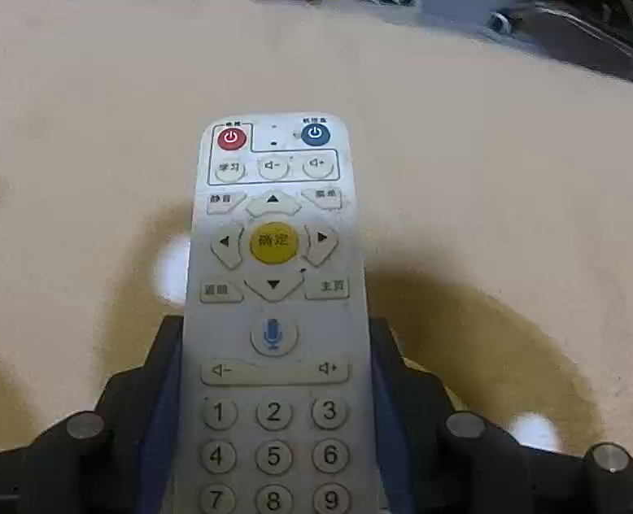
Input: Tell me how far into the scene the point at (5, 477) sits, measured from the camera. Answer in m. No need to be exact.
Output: 0.07
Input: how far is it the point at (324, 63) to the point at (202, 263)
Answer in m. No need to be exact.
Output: 0.18
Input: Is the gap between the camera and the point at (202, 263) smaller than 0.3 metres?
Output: Yes.
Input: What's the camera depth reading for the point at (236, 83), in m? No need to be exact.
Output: 0.24
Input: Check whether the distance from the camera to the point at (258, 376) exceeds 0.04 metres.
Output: Yes.
